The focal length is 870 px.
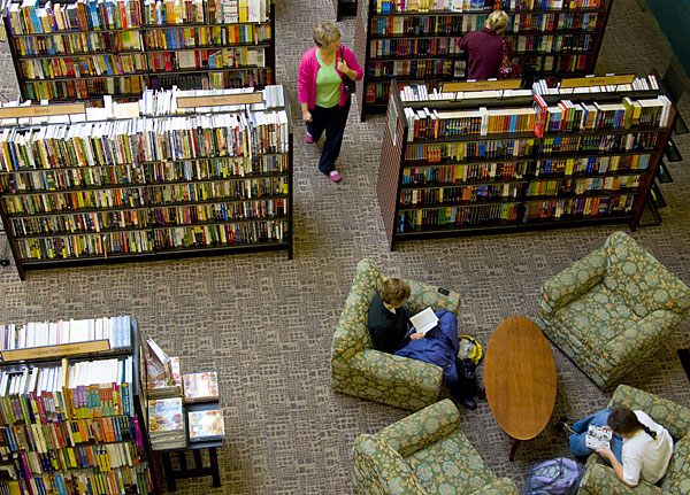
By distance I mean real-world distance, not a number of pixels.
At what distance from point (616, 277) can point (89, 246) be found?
5064 millimetres

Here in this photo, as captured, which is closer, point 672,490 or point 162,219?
point 672,490

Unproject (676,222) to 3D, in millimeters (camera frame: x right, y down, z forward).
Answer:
(3600, -275, 9398)

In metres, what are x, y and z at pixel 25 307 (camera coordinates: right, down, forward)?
(-3.05, 0.57, 8.28)

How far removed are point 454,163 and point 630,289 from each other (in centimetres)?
203

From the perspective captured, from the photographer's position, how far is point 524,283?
873 centimetres

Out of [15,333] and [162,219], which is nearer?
[15,333]

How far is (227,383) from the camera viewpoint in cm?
775

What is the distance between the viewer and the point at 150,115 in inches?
311

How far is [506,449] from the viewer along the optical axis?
24.2ft

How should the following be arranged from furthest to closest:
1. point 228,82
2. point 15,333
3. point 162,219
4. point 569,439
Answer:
point 228,82
point 162,219
point 569,439
point 15,333

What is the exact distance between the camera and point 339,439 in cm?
739

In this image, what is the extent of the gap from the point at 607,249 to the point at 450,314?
5.43 ft

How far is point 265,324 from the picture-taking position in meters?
8.22

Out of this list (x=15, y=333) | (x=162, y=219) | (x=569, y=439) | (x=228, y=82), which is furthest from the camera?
(x=228, y=82)

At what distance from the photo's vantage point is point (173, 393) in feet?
21.8

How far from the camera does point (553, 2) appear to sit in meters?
9.83

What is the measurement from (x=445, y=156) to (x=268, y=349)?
8.30ft

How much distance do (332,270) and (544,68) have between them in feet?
12.9

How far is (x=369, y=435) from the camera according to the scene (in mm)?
6379

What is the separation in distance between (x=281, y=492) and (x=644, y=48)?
25.5ft

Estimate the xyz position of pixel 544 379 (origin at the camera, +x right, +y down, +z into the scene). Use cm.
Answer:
(169, 112, 733)
